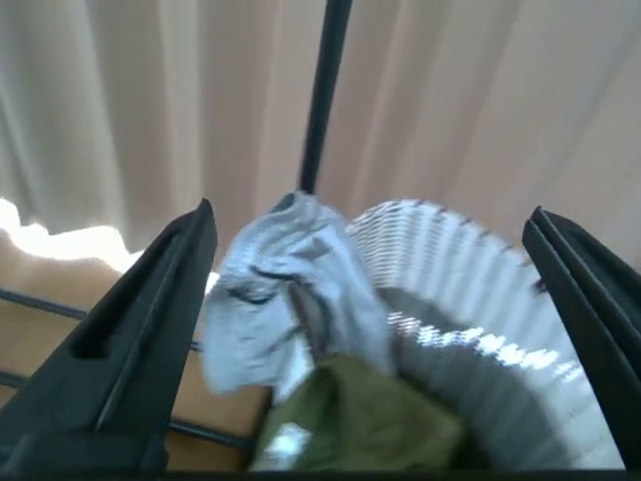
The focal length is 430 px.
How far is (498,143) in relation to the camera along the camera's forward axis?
0.719 meters

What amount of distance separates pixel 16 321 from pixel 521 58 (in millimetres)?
883

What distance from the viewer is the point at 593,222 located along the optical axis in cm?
80.0

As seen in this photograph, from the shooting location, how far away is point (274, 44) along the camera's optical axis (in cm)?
64.7

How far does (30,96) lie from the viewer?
0.725m

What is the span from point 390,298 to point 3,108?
0.700m

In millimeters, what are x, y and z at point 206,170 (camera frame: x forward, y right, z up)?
(780, -200, 124)

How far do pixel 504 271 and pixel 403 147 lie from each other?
0.329 meters

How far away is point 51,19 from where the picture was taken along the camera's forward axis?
0.648 meters

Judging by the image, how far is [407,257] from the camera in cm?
56.9

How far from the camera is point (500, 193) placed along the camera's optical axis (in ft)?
2.568

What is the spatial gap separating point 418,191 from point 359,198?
0.109 meters

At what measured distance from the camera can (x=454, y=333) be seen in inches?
21.41

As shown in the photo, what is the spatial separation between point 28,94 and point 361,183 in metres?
0.571

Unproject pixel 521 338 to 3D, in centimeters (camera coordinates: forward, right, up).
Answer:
(48.1, 23.0, -11.2)

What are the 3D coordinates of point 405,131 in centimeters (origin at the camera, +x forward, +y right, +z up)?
(71.8, 14.4, 18.2)

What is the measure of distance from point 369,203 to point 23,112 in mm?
611

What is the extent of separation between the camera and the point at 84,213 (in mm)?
871
